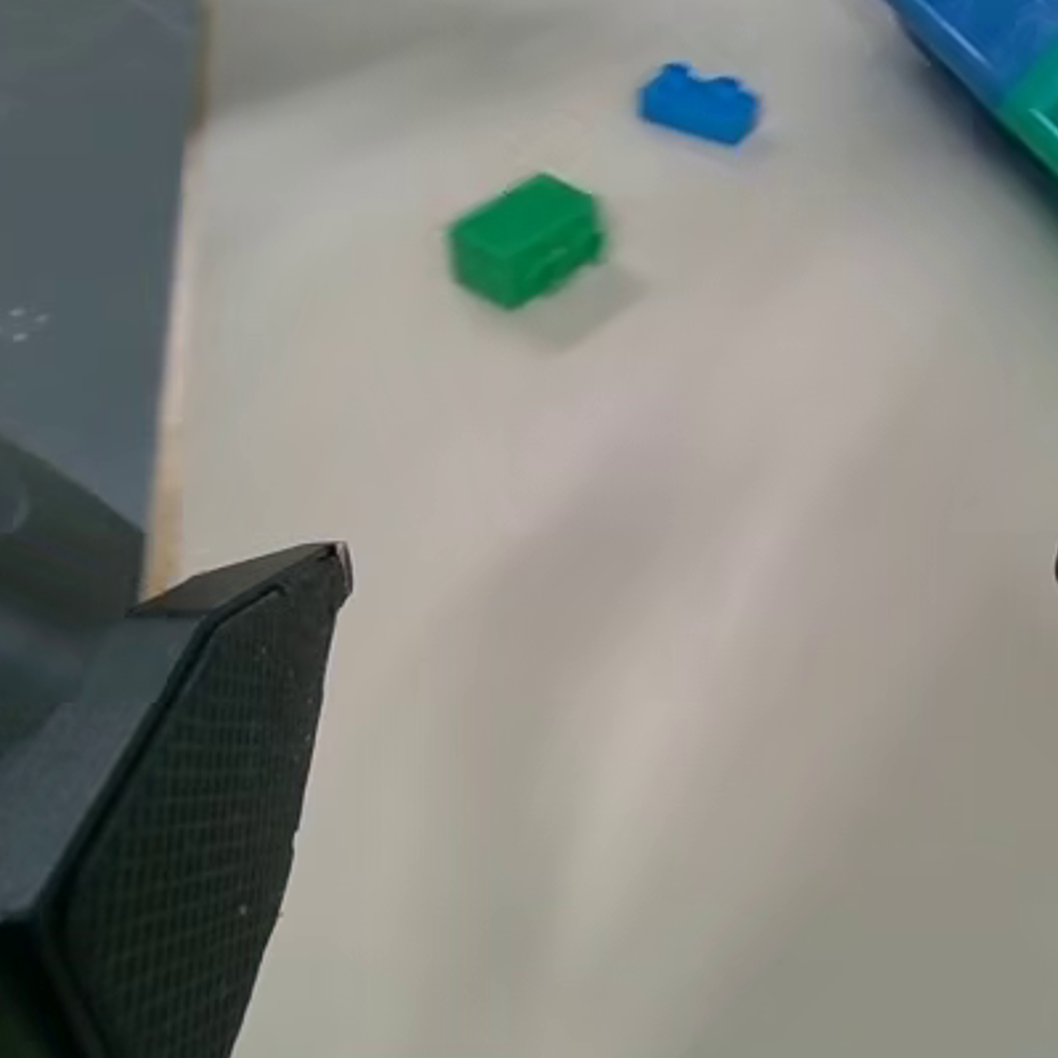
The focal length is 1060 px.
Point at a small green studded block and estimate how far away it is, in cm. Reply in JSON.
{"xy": [526, 239], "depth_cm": 22.9}
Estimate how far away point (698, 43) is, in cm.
33.2
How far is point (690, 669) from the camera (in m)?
0.17
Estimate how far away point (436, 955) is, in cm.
14.2
